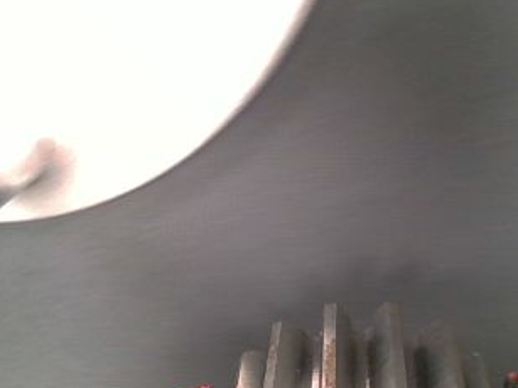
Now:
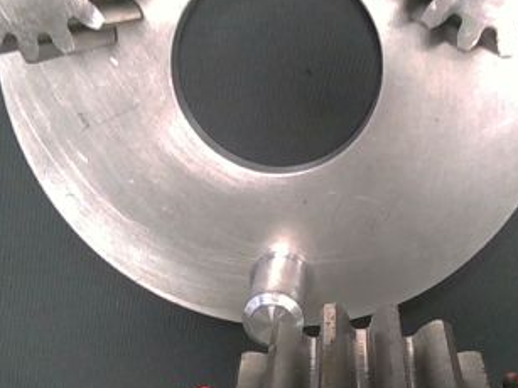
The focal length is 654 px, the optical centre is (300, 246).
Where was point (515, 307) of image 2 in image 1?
[385, 111]
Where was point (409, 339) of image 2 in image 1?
on the gripper
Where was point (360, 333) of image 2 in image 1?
on the gripper
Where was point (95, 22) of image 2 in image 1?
out of view
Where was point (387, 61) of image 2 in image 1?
out of view
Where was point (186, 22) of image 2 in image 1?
out of view
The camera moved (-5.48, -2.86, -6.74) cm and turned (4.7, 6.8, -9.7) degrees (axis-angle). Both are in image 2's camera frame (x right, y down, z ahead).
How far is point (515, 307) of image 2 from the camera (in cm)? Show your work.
Match in image 1: (385, 111)
Lens distortion: small
Without the rotation = (385, 111) rotated by (-4.7, -6.8, 9.7) degrees = (323, 176)
Parallax in x = 323 - 515 = -192 px
Pixels from centre = 323 - 300 = 23 px
Depth = (focal length × move right - pixels from centre × move ahead) / parallax = (654 × (-5.48) - 23 × (-6.74)) / (-192) = (-3583.92 - (-155.02)) / (-192) = -3428.9 / (-192) = 17.9 cm
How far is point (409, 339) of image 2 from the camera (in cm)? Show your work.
Match in image 1: it moves with the camera, so can't triangulate
Depth ≈ 9.5 cm
